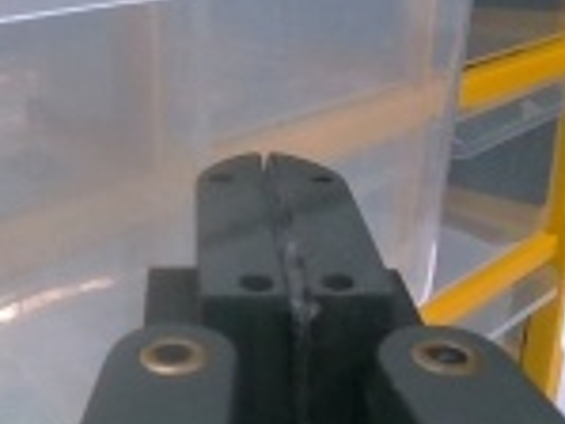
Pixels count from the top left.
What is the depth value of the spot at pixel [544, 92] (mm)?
350mm
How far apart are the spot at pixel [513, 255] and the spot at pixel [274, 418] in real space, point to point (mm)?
321mm
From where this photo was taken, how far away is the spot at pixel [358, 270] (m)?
0.091m
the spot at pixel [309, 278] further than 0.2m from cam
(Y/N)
N
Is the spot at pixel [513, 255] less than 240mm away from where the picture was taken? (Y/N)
N
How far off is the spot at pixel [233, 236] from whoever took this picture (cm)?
9.9cm
